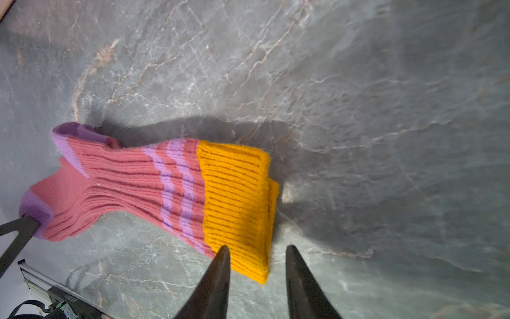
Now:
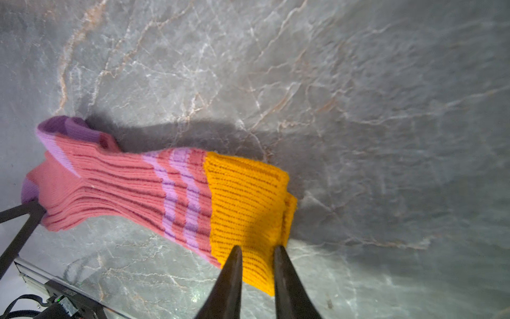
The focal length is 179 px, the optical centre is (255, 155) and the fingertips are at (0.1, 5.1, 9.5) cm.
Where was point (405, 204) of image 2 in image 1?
[351, 219]
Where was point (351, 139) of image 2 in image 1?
[306, 164]
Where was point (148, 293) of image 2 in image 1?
[143, 299]
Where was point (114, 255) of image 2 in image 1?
[114, 262]
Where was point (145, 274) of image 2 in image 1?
[141, 280]
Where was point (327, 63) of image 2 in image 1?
[284, 103]
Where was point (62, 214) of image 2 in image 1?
[73, 217]
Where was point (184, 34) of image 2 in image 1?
[175, 75]
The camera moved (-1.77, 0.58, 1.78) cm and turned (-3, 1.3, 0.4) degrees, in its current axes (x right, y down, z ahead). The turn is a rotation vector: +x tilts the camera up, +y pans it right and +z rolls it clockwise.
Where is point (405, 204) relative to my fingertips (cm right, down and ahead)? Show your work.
Same point in image 1: (351, 219)
Lens distortion: small
Without the rotation = (351, 219) rotated by (3, -1.3, -0.4) degrees = (345, 207)
Parallax in x = 345 - 405 = -60 px
Pixels from centre = 345 - 255 = 90 px
Depth = (focal length * move right - pixels from centre * move ahead) / parallax = (179 * (-1.77) - 90 * 1.78) / (-60) = (-316.83 - 160.2) / (-60) = -477.03 / (-60) = 8.0 cm
Right of the camera ~ 6.7 cm
Down from the camera ~ 2.0 cm
Offset = (right, down, depth) - fingertips = (6.7, 2.0, 8.0) - (0.1, 5.1, 9.5) = (6.6, -3.1, -1.5) cm
Would closing now pinch that exact spot? no
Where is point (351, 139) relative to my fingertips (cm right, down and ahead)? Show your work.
Same point in image 1: (306, 164)
Lens distortion: small
Without the rotation = (306, 164) rotated by (3, -1.3, -0.4) degrees = (302, 154)
Parallax in x = 302 - 351 = -49 px
Pixels from centre = 302 - 255 = 47 px
Depth = (focal length * move right - pixels from centre * move ahead) / parallax = (179 * (-1.77) - 47 * 1.78) / (-49) = (-316.83 - 83.66) / (-49) = -400.49 / (-49) = 8.2 cm
Right of the camera = (x - centre x) * depth / focal length = (351 - 255) * 8.2 / 179 = 4.4 cm
Down from the camera = (y - centre y) * depth / focal length = (139 - 155) * 8.2 / 179 = -0.7 cm
Offset = (right, down, depth) - fingertips = (4.4, -0.7, 8.2) - (0.1, 5.1, 9.5) = (4.3, -5.8, -1.3) cm
Would closing now pinch that exact spot? no
